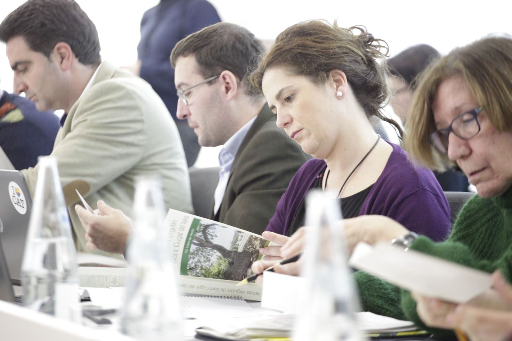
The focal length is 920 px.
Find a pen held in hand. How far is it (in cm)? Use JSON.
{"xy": [270, 269], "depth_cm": 178.2}
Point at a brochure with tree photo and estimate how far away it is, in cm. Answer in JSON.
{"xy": [198, 258], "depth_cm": 188.6}
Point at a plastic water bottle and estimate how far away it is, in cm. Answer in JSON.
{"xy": [51, 250], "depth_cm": 140.1}
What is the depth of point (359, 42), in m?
2.183
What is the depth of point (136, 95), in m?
2.709
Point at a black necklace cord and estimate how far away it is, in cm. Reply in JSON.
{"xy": [353, 169], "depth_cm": 212.3}
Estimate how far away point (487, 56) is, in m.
1.671
